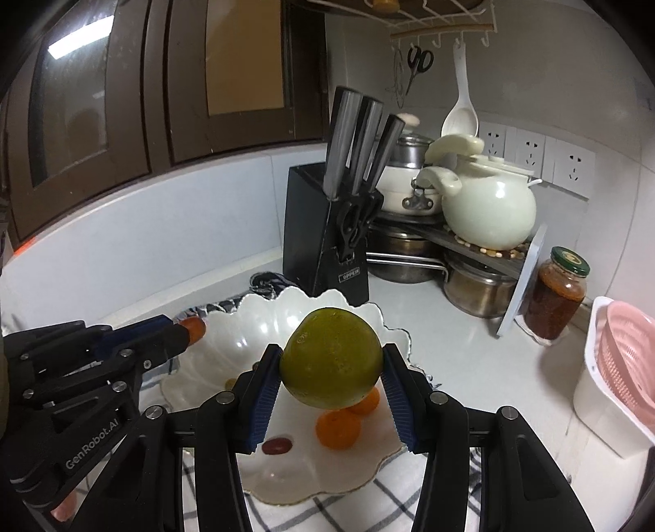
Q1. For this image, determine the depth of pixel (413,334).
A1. Depth: 370mm.

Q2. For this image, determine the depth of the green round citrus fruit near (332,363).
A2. Depth: 96mm.

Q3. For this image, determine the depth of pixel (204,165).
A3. Depth: 369mm.

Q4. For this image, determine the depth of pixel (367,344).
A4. Depth: 103mm.

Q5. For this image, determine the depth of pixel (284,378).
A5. Depth: 105mm.

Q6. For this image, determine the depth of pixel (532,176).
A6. Depth: 249mm.

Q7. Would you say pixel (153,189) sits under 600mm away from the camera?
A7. Yes

